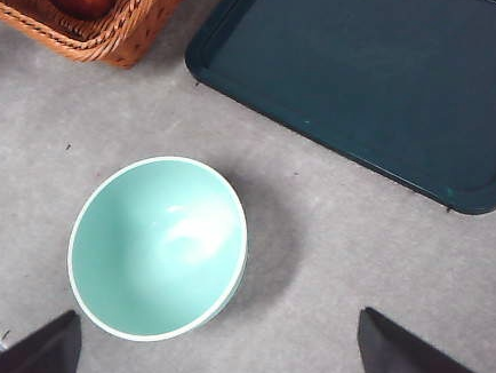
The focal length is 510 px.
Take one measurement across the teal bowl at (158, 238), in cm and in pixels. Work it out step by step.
True span ≈ 11.9 cm
Edges: (157, 158), (157, 339)
Span in pixels = 339 − 158 = 181 px
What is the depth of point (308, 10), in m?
0.416
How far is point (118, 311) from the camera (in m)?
0.322
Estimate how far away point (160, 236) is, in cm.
38.1
